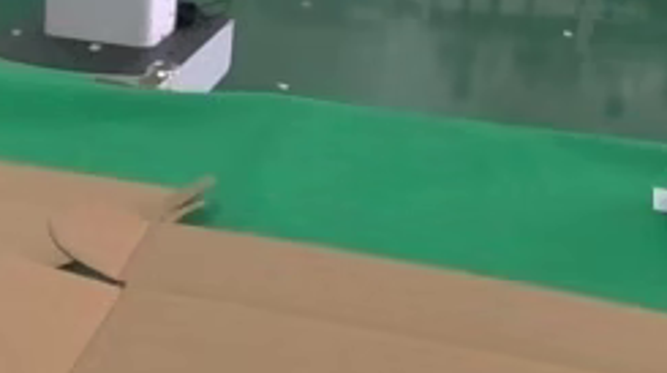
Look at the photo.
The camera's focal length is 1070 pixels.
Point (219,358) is 0.06 meters above the table.
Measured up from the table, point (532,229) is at 0.00 meters.
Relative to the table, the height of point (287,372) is 0.06 meters.
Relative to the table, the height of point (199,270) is 0.06 meters.
